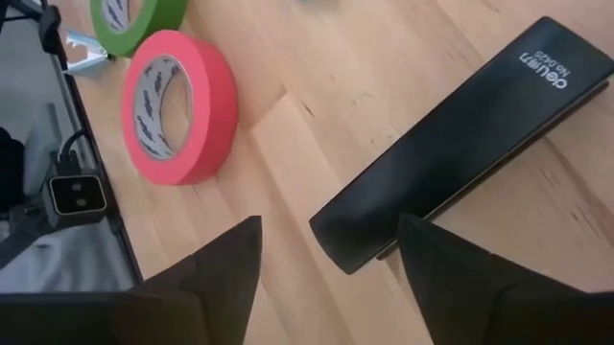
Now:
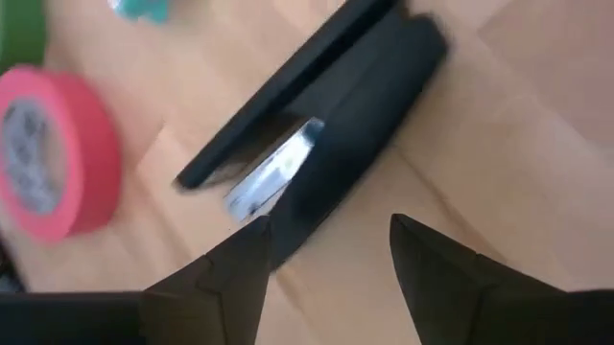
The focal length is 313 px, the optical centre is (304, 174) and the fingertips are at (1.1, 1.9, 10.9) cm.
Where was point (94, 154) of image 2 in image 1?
[218, 112]
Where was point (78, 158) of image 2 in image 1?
[205, 112]
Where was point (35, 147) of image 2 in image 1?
[158, 101]
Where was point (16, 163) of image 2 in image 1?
[143, 113]
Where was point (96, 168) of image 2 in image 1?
[217, 124]
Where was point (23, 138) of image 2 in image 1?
[152, 92]
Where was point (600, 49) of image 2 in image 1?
out of view
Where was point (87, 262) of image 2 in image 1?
[186, 212]
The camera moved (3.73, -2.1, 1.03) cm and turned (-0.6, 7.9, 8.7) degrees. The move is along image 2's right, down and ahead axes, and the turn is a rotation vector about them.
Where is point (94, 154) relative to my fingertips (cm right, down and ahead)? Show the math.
Same point in image 1: (218, 112)
Lens distortion: small
Without the rotation = (218, 112) rotated by (0.6, -7.9, -8.7) degrees = (160, 123)
Shift in x = 160 - 94 = 66 px
Pixels from centre = 160 - 304 = -144 px
Depth = (focal length * move right - pixels from centre * move ahead) / shift = (313 * 3.73 - (-144) * 1.03) / 66 = (1167.49 - (-148.32)) / 66 = 1315.81 / 66 = 19.9 cm
Right of the camera ≈ -13.5 cm
Down from the camera ≈ -1.3 cm
Offset = (right, down, depth) - fingertips = (-13.5, -1.3, 19.9) - (1.1, 1.9, 10.9) = (-14.6, -3.2, 9.0) cm
Would the fingertips close on that exact spot? no
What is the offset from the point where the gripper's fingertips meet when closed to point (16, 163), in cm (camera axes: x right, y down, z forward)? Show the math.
Same point in image 1: (143, 113)
Lens distortion: small
Without the rotation = (143, 113) rotated by (0.6, -7.9, -8.7) degrees = (75, 135)
Shift in x = 75 - 16 = 59 px
Pixels from centre = 75 - 304 = -229 px
Depth = (focal length * move right - pixels from centre * move ahead) / shift = (313 * 3.73 - (-229) * 1.03) / 59 = (1167.49 - (-235.87)) / 59 = 1403.36 / 59 = 23.8 cm
Right of the camera ≈ -22.1 cm
Down from the camera ≈ -0.9 cm
Offset = (right, down, depth) - fingertips = (-22.1, -0.9, 23.8) - (1.1, 1.9, 10.9) = (-23.2, -2.8, 12.9) cm
Would the fingertips close on that exact spot? no
